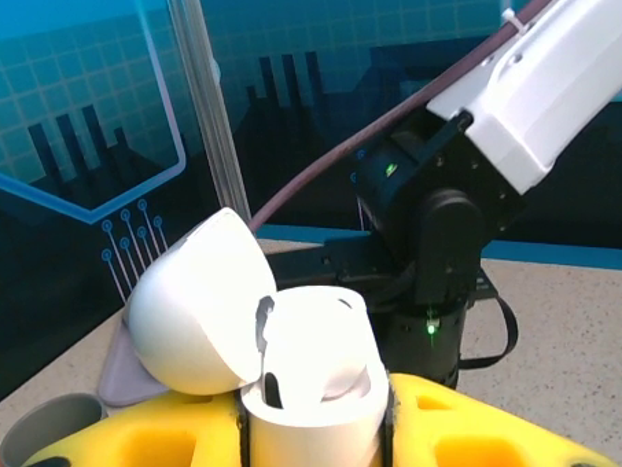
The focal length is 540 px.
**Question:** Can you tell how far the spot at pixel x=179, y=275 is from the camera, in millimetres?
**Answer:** about 74 millimetres

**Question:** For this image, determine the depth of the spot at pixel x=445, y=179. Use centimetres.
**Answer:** about 24.8 centimetres

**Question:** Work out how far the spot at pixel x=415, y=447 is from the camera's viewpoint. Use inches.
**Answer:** about 2.7 inches

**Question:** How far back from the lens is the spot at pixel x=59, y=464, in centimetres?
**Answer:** about 6.4 centimetres

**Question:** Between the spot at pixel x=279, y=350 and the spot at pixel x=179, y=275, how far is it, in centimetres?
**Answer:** about 1.9 centimetres

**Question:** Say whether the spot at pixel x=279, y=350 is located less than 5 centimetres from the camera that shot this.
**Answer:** no

